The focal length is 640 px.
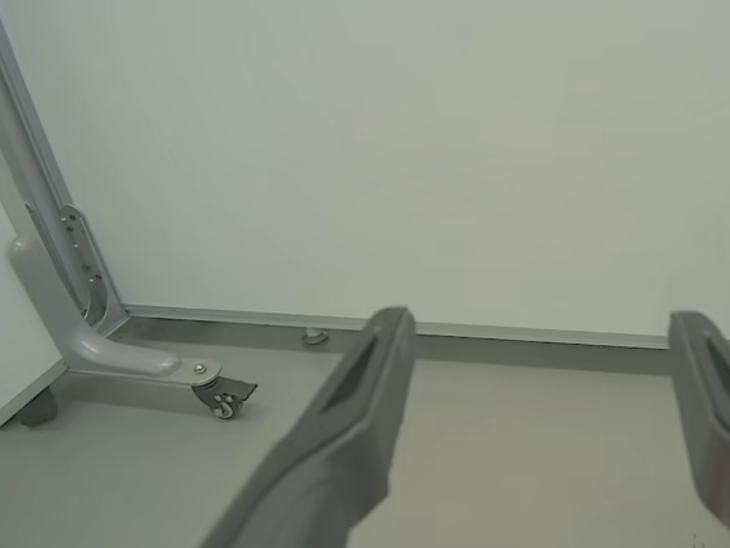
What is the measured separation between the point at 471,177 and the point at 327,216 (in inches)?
7.88

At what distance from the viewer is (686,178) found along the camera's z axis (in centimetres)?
64.4

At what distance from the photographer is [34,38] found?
86.0 cm

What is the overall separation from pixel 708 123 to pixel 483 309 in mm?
360

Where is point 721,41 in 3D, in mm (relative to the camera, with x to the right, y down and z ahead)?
(345, -231, 568)

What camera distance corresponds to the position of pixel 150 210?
3.076ft

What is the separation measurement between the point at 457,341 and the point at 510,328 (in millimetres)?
139

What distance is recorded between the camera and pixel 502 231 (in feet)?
2.490

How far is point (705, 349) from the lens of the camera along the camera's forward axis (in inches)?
3.53

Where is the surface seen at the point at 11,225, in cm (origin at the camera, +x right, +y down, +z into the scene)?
(-40.7, -5.6, 85.9)

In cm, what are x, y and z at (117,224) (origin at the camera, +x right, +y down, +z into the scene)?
(-32.8, -6.7, 97.1)

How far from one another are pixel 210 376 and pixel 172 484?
5.21 inches

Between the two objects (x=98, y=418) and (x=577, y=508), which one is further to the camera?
(x=98, y=418)

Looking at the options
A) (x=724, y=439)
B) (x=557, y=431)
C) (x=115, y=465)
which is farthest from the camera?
(x=115, y=465)

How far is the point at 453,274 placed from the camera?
0.816 meters

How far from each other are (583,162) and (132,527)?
643 mm

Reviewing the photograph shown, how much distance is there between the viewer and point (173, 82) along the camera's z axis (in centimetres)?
82.2

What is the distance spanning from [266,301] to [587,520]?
1.733 feet

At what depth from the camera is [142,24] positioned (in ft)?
2.613

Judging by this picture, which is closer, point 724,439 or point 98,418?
point 724,439

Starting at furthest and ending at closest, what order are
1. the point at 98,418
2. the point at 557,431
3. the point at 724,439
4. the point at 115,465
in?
the point at 98,418 > the point at 115,465 > the point at 557,431 > the point at 724,439

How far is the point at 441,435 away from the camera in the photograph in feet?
2.587

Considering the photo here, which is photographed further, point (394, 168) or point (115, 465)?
point (115, 465)
